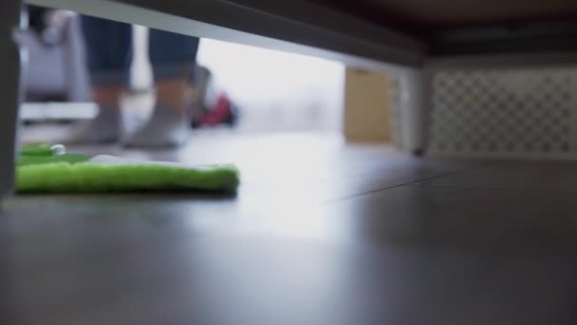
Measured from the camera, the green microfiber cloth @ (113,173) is 114.8 centimeters away.
